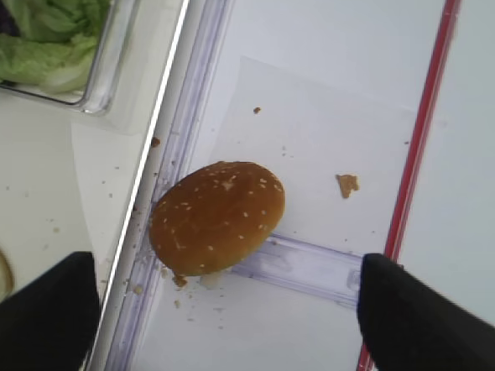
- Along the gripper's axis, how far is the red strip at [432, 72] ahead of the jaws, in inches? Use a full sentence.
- The gripper's remaining advance to be level with the red strip at [432, 72] is 8.2 in.
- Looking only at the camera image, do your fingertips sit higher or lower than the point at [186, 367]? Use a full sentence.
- In the camera image, the fingertips appear higher than the point at [186, 367].
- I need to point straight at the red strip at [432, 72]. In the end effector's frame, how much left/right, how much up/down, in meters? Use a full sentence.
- The sideways and vertical offset from the gripper's axis to the red strip at [432, 72] is 0.150 m to the right and 0.030 m up.
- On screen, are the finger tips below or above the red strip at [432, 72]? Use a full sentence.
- The finger tips appear below the red strip at [432, 72] in the picture.
